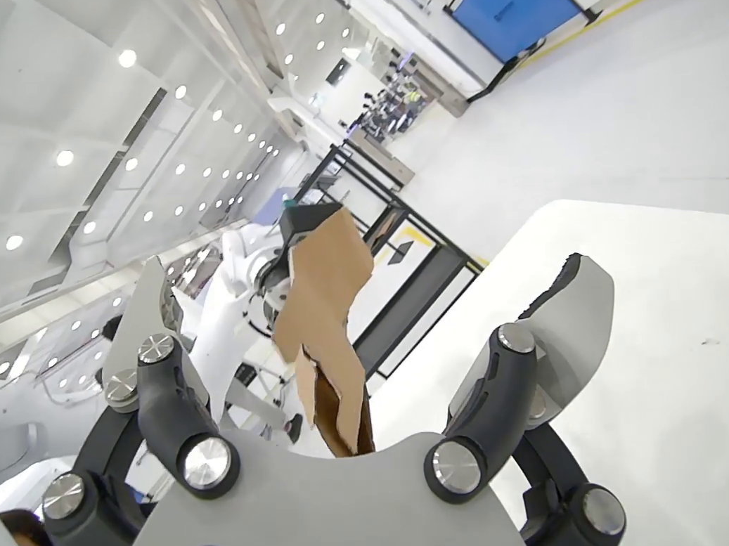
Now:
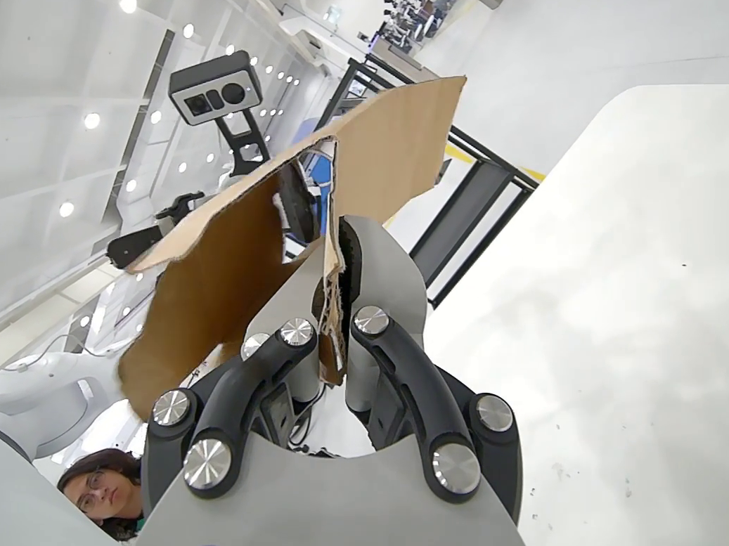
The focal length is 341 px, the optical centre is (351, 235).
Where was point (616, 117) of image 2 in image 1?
[541, 223]
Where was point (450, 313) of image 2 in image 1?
[400, 382]
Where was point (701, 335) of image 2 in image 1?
[594, 399]
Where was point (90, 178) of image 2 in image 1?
[47, 214]
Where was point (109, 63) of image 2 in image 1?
[94, 108]
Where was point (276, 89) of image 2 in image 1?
[255, 156]
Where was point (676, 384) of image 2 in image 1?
[576, 440]
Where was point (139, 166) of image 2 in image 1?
[102, 209]
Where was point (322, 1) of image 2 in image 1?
[309, 87]
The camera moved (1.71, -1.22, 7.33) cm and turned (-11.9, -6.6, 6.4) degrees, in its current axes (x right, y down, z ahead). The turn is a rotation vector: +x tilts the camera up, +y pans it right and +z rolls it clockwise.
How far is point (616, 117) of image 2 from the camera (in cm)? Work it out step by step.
In image 1: (541, 223)
Lens distortion: too large to triangulate
Depth: about 45.1 cm
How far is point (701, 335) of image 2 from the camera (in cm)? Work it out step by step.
In image 1: (594, 399)
Lens distortion: too large to triangulate
Depth: about 25.3 cm
